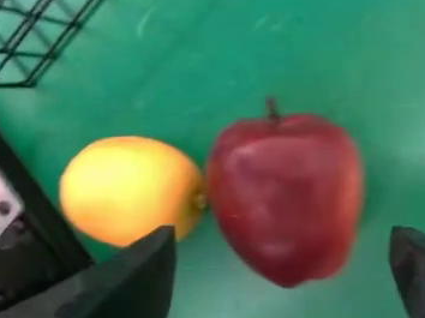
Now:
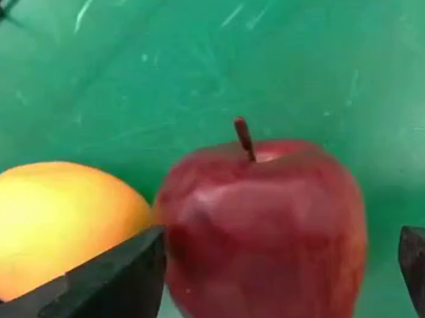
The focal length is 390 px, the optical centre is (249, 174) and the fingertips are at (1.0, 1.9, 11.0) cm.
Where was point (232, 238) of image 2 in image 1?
[267, 177]
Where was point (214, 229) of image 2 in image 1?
[251, 171]
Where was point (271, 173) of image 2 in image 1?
[295, 134]
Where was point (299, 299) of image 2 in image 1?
[310, 223]
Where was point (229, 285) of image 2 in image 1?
[265, 211]
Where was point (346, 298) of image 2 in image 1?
[346, 222]
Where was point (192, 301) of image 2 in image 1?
[235, 225]
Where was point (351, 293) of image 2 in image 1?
[350, 219]
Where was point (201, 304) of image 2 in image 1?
[244, 226]
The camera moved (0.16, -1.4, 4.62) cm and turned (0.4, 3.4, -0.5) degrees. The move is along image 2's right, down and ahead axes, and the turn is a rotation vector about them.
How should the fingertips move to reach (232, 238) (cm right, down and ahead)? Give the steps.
Same point in image 1: (267, 177)
Lens distortion: small
With the camera's turn undone = (267, 177) rotated by (-0.4, -3.4, 0.5) degrees = (244, 180)
Shift in y = 180 - 238 = -58 px
Pixels from centre = 180 - 174 = 6 px
Depth = (focal length · move down - pixels from centre · move ahead) / shift = (390 · (-1.4) - 6 · 4.62) / (-58) = (-546 - 27.72) / (-58) = -573.72 / (-58) = 9.9 cm
Right of the camera = (x - centre x) · depth / focal length = (232 - 249) · 9.9 / 390 = -0.4 cm
Down from the camera = (y - centre y) · depth / focal length = (238 - 174) · 9.9 / 390 = 1.6 cm
From the fingertips = (right, down, depth) - fingertips = (-0.4, 1.6, 9.9) - (1.0, 1.9, 11.0) = (-1.4, -0.3, -1.1) cm
Between the fingers? yes
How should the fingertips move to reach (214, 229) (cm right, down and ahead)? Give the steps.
Same point in image 1: (251, 171)
Lens distortion: small
With the camera's turn undone = (251, 171) rotated by (-0.4, -3.4, 0.5) degrees = (228, 174)
Shift in y = 174 - 229 = -55 px
Pixels from centre = 174 - 174 = 0 px
Depth = (focal length · move down - pixels from centre · move ahead) / shift = (390 · (-1.4) - 0 · 4.62) / (-55) = (-546 - 0) / (-55) = -546 / (-55) = 9.9 cm
Right of the camera = (x - centre x) · depth / focal length = (214 - 249) · 9.9 / 390 = -0.9 cm
Down from the camera = (y - centre y) · depth / focal length = (229 - 174) · 9.9 / 390 = 1.4 cm
From the fingertips = (right, down, depth) - fingertips = (-0.9, 1.4, 9.9) - (1.0, 1.9, 11.0) = (-1.9, -0.5, -1.1) cm
Between the fingers? yes
